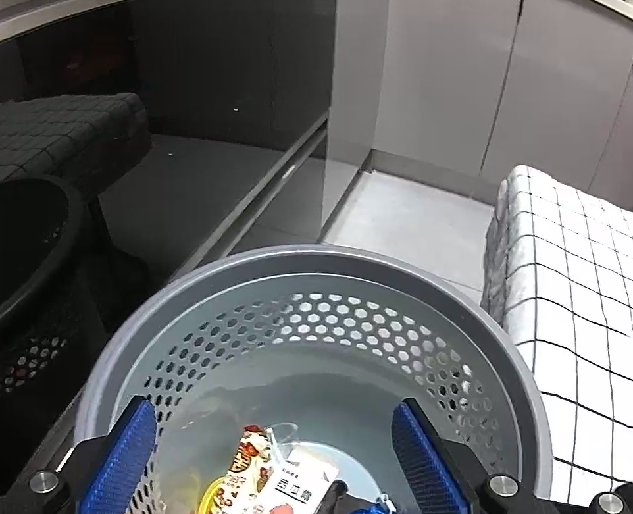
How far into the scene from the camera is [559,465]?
0.192 metres

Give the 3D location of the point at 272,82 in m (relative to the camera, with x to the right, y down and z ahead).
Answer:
(-0.047, -0.208, 0.444)

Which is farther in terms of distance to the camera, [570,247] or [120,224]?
[570,247]

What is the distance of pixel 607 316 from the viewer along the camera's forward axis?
0.296 meters

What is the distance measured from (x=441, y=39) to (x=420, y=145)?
343mm

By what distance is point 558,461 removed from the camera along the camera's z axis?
0.194m

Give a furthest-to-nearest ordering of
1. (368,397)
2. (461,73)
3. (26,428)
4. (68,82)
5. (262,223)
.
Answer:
1. (461,73)
2. (262,223)
3. (368,397)
4. (26,428)
5. (68,82)

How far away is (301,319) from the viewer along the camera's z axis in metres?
0.315

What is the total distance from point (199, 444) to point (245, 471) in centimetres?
5.5

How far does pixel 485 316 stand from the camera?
0.819ft

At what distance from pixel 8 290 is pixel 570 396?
14.73 inches

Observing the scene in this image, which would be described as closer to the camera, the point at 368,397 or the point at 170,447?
the point at 170,447

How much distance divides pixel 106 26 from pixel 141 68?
4.8cm

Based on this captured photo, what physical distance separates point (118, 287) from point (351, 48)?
0.656m

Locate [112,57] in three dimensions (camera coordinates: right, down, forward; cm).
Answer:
(-12.5, -13.1, 21.0)

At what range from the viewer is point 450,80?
3.373 ft

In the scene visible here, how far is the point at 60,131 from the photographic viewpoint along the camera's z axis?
0.192 metres

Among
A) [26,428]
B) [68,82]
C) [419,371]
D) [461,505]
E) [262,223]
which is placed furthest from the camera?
[262,223]

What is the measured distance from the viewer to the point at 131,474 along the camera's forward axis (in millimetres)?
82

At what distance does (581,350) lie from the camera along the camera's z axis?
26.4 centimetres

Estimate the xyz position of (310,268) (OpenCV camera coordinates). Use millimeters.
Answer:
(-4, 8, 291)

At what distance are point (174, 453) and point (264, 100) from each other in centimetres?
37.8
